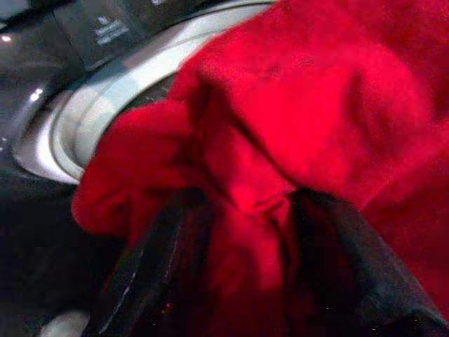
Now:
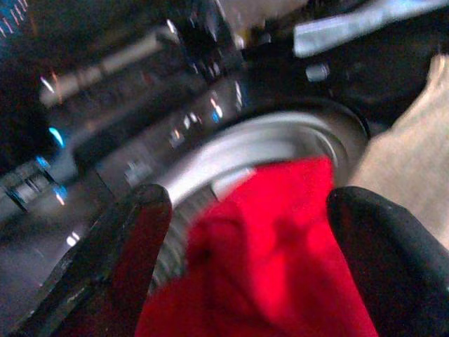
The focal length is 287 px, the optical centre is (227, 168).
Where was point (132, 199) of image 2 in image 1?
on the gripper
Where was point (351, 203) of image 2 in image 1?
on the gripper
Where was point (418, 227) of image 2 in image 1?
on the gripper
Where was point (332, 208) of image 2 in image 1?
on the gripper
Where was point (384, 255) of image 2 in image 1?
on the gripper
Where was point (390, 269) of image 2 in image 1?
on the gripper
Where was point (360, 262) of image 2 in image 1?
on the gripper
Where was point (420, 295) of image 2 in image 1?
on the gripper
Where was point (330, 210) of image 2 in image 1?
on the gripper
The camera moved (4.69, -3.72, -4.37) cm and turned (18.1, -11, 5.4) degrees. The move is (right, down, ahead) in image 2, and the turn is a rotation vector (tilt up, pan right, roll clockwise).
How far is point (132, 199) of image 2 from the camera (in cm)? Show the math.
Same point in image 1: it moves with the camera, so can't triangulate
Estimated depth ~ 8.5 cm
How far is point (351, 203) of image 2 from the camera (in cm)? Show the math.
Same point in image 1: it moves with the camera, so can't triangulate
Estimated depth ~ 8.8 cm
